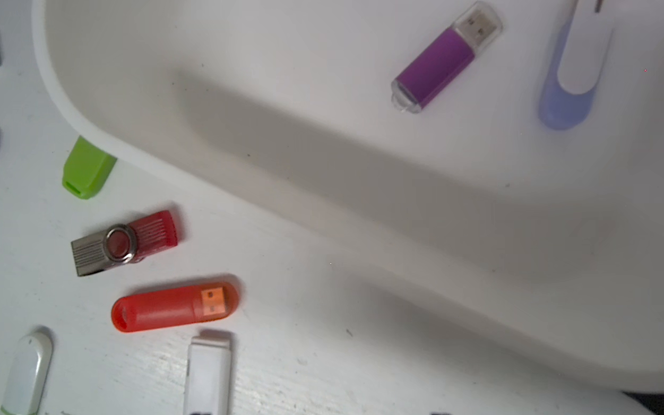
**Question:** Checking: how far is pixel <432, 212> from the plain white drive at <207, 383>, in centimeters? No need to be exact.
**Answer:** 13

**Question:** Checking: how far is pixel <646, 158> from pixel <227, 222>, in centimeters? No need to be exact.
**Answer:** 18

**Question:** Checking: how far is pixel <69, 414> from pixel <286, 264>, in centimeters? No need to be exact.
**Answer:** 14

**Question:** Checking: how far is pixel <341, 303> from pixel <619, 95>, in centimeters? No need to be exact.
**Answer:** 15

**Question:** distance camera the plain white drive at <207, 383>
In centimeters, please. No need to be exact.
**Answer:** 16

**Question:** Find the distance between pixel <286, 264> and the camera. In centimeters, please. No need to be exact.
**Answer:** 17

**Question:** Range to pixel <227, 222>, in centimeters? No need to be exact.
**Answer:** 17

